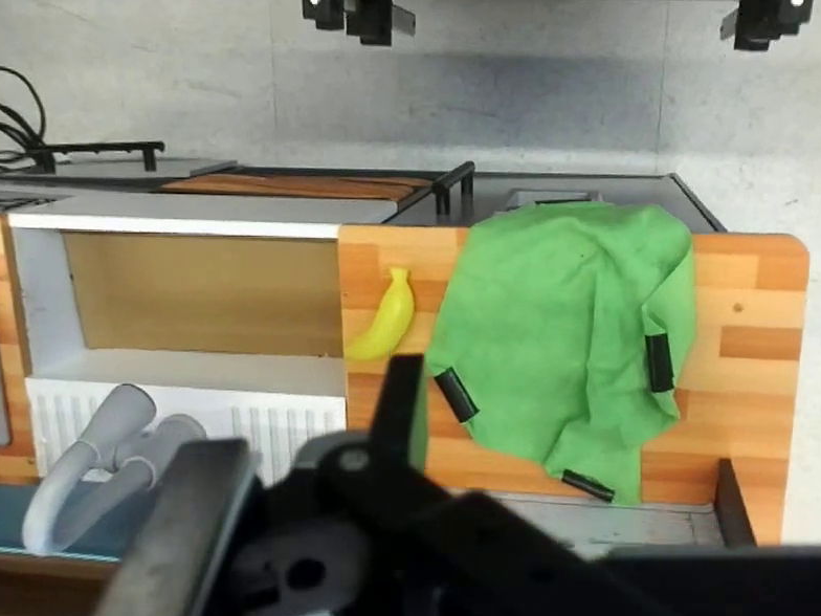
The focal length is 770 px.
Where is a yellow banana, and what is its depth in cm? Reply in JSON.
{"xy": [389, 319], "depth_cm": 66.1}
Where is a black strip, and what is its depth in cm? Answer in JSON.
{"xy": [660, 364], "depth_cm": 61.4}
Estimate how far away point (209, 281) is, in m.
0.81
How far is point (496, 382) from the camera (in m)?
0.67
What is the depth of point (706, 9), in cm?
109.9
